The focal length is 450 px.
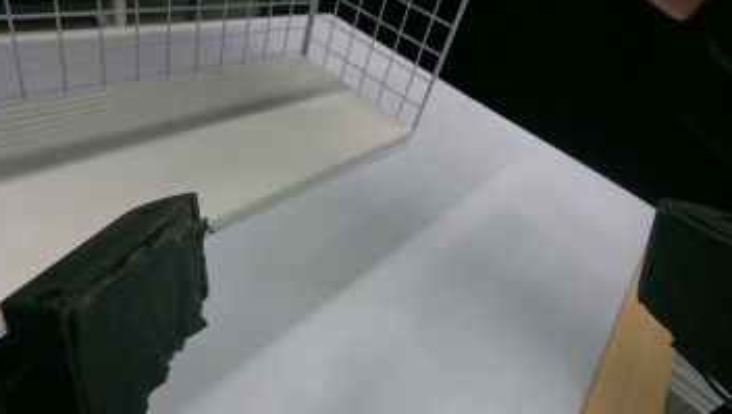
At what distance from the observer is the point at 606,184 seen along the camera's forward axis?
49.4cm

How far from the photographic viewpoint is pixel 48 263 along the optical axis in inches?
8.76

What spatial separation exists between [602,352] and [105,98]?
1.283 ft

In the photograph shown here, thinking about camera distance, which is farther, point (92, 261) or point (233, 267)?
point (233, 267)

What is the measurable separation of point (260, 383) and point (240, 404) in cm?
1.4

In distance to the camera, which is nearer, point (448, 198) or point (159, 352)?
point (159, 352)

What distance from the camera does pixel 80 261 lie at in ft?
0.209

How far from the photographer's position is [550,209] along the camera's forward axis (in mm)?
423

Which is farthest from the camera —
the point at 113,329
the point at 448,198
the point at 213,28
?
the point at 213,28

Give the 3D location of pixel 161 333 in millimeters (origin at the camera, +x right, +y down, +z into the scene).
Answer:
(-33, 20, 74)

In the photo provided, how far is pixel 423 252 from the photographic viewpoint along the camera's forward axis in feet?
1.066

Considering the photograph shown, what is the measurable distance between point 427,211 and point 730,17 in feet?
0.738

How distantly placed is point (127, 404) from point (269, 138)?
0.301 m

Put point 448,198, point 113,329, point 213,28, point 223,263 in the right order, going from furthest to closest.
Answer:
point 213,28 > point 448,198 > point 223,263 > point 113,329

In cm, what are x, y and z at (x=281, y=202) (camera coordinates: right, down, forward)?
(-5.9, -0.3, 32.1)

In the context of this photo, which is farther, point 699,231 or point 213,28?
point 213,28

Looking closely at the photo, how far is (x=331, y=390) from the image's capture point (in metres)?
0.229

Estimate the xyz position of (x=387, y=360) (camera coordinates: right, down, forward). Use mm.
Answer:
(12, 85, 250)

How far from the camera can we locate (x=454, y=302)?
0.974 ft

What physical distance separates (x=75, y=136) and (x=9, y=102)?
0.050 meters

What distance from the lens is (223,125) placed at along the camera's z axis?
34.5 centimetres

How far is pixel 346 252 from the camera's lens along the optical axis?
303mm

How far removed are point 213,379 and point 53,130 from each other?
0.195 meters
